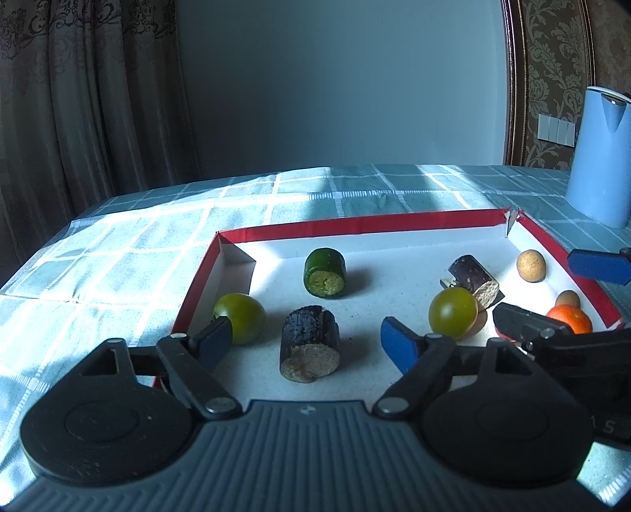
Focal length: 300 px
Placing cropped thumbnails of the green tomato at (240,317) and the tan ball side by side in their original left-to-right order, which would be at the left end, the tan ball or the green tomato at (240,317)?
the green tomato

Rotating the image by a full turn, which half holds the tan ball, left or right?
right

